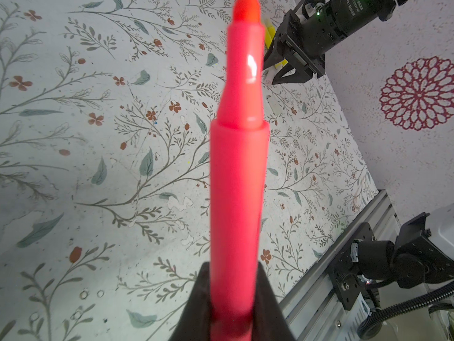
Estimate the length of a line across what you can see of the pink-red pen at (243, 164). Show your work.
True span ≈ 1.4 cm
Endpoints: (210, 164), (266, 164)
Span in the image = 266 - 210 = 56 px
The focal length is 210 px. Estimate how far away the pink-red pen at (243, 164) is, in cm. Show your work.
Distance from the camera = focal length * true span / span in the image = 210 * 1.4 / 56 = 5.2 cm
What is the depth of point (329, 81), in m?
0.692
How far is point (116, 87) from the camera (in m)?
0.237
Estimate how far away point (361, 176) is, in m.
0.558
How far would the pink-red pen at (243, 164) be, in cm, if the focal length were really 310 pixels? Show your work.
Distance from the camera = focal length * true span / span in the image = 310 * 1.4 / 56 = 7.8 cm
